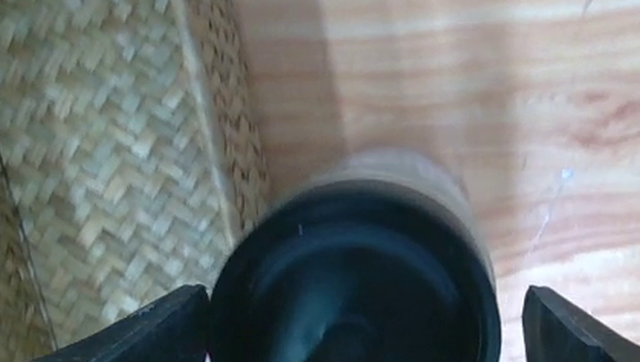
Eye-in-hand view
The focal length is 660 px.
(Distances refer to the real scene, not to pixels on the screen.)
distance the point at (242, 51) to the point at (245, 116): 3 cm.
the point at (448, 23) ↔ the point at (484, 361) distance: 14 cm.
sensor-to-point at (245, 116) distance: 21 cm.
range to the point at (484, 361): 13 cm.
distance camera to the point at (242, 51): 24 cm.
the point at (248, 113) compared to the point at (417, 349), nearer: The point at (417, 349).
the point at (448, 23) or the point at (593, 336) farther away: The point at (448, 23).
